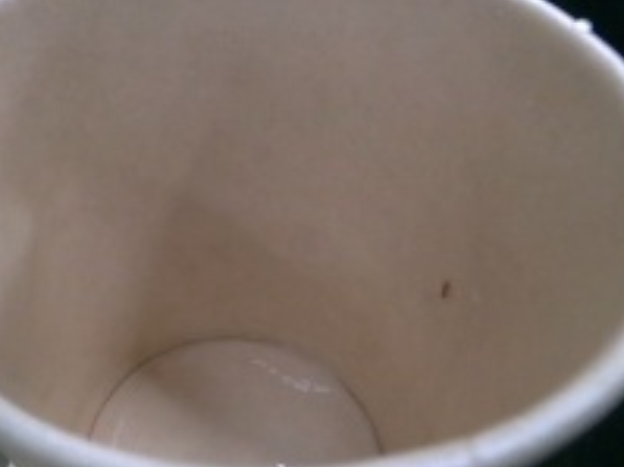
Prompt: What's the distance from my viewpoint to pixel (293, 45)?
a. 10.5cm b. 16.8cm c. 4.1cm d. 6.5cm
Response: a. 10.5cm

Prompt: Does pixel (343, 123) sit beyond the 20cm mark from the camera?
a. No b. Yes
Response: a. No

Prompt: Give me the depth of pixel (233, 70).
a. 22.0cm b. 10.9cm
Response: b. 10.9cm

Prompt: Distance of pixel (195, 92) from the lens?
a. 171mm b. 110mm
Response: b. 110mm

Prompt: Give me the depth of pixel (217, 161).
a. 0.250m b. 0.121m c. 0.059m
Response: b. 0.121m

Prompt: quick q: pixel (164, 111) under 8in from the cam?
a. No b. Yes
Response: b. Yes

